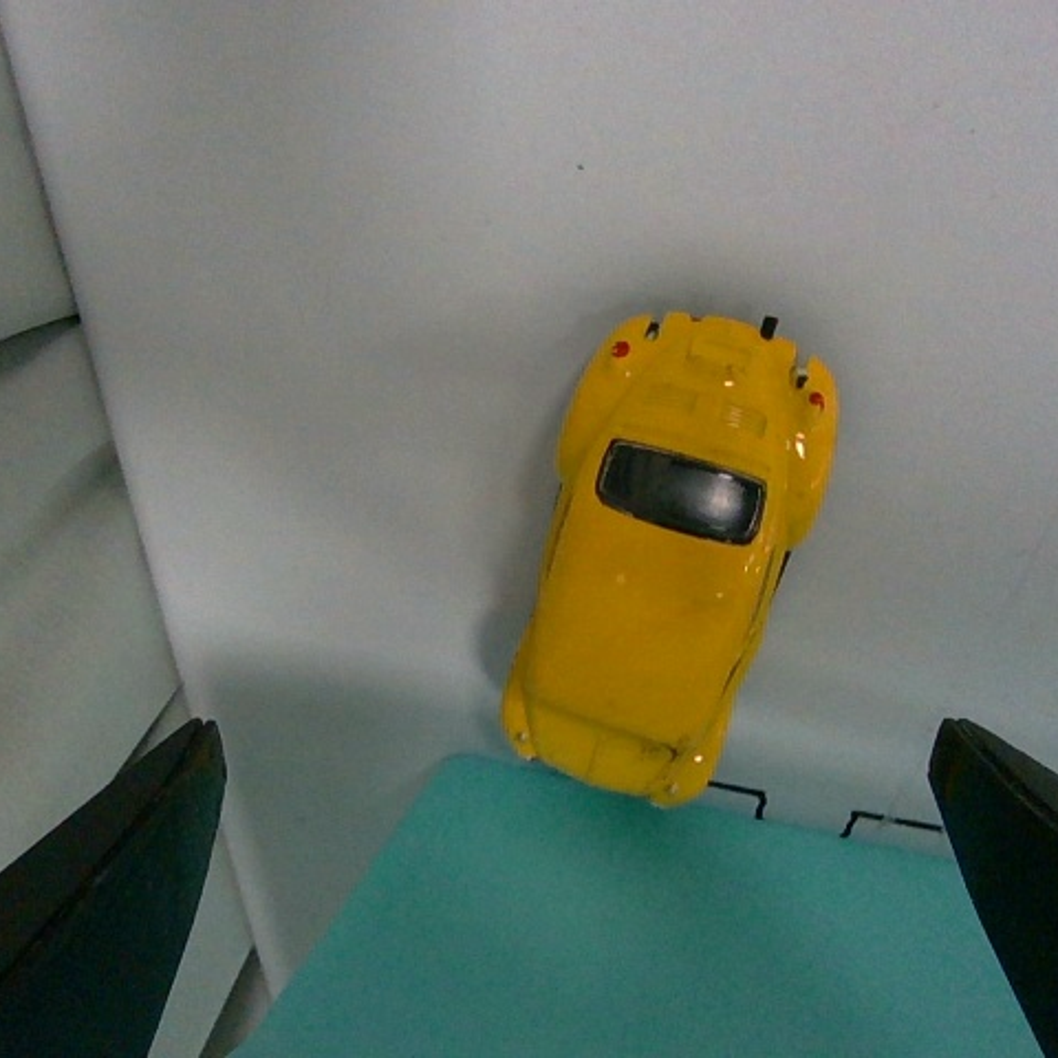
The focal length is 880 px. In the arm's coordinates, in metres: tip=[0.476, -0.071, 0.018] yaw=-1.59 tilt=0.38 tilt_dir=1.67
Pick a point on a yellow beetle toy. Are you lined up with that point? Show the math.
Yellow beetle toy: pixel (673, 563)
Where the gripper would land: (653, 523)
Gap right in the picture ≈ 0.004 m
Gap up in the picture ≈ -0.006 m
Picture right, in the arm's axes = (cos(yaw), sin(yaw)) = (cos(-1.59), sin(-1.59)) = (-0.019, -1.000)
Picture up, in the arm's axes = (-sin(yaw), cos(yaw)) = (1.000, -0.019)
Move = gap right · picture right + gap up · picture up = 0.004 · (-0.019, -1.000) + (-0.006) · (1.000, -0.019) = (-0.006, -0.004) m
Goal = tip + move = (0.476, -0.071) + (-0.006, -0.004) = (0.470, -0.075) m
Length of the move = √((-0.006)² + (-0.004)²) = 0.007 m
Lined up (within 0.02 m)? 0.007 < 0.02, so yes
